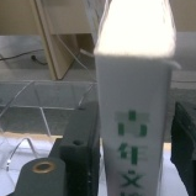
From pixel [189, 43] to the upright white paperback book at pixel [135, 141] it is 2111 mm.
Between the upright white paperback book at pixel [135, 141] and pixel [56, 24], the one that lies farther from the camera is pixel [56, 24].
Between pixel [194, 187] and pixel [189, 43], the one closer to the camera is pixel [194, 187].
